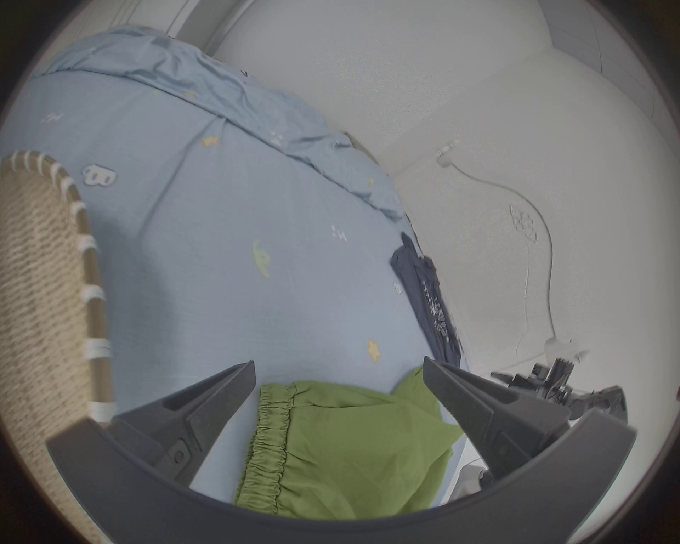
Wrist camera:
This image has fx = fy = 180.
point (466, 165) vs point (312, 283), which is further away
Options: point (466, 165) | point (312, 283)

point (466, 165)

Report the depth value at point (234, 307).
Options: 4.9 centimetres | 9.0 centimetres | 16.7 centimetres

16.7 centimetres

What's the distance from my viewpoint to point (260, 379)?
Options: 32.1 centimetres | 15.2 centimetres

15.2 centimetres

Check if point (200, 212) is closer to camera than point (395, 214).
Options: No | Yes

Yes

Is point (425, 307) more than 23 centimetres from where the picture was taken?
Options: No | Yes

Yes

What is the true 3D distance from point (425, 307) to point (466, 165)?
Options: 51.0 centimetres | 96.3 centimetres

96.3 centimetres

